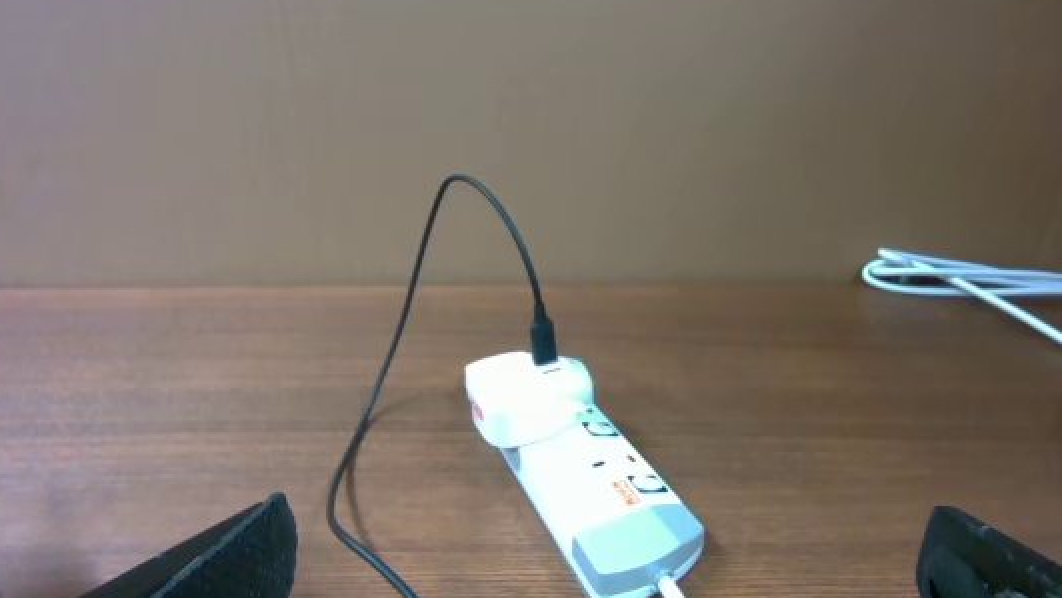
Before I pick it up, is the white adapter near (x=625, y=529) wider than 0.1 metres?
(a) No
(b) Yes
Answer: a
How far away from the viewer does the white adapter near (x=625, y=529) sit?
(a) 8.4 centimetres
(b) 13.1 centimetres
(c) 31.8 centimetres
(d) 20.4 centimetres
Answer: c
